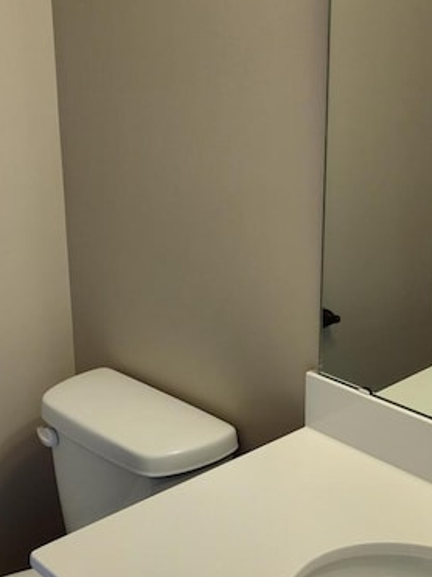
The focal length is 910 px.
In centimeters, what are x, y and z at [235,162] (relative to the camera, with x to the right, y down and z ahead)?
(3, -23, 163)

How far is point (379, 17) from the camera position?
1366mm

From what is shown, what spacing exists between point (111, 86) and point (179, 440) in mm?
730

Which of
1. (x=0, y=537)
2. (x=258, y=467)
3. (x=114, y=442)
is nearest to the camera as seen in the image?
(x=258, y=467)

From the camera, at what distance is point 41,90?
1.98 meters

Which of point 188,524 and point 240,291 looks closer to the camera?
point 188,524

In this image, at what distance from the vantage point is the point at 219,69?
1.60 m

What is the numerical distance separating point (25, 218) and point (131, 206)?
0.29m

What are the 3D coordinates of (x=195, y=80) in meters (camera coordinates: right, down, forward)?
(-0.04, -0.38, 1.66)

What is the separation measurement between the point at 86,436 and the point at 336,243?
0.63m

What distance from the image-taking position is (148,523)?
1.26 metres

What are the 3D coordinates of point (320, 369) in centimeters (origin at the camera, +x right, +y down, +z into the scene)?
(18, 14, 155)

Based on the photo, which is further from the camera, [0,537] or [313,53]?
[0,537]

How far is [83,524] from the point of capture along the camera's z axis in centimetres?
188

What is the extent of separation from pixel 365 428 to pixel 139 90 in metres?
0.80

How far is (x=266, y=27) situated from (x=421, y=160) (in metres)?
0.36

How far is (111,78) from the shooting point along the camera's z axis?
184 cm

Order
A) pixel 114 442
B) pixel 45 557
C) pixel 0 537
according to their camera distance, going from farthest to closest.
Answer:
pixel 0 537
pixel 114 442
pixel 45 557

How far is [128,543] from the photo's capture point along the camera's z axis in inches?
47.7

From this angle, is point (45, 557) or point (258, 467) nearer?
point (45, 557)

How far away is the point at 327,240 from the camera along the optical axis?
1492 mm

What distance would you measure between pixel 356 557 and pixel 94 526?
359 mm

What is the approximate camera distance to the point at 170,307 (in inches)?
73.0
